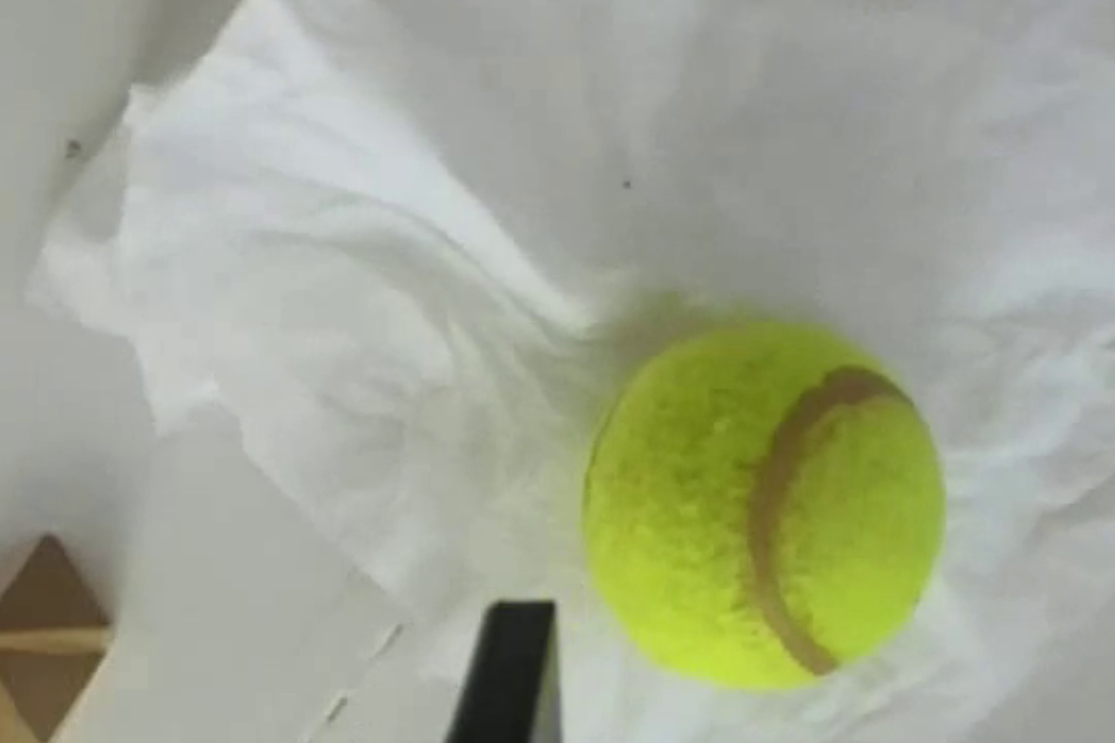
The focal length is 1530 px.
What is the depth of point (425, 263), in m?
0.275
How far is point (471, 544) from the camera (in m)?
0.294
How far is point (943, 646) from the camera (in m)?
0.310
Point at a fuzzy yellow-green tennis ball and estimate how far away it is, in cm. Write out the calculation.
Pixel: (768, 498)
Opposite edges: (763, 323), (763, 687)
Size in the image = 687 − 323 = 364 px
True size ≈ 6.1 cm
Depth = focal length × true size ÷ size in the image = 1530 × 6.1 ÷ 364 = 25.6 cm
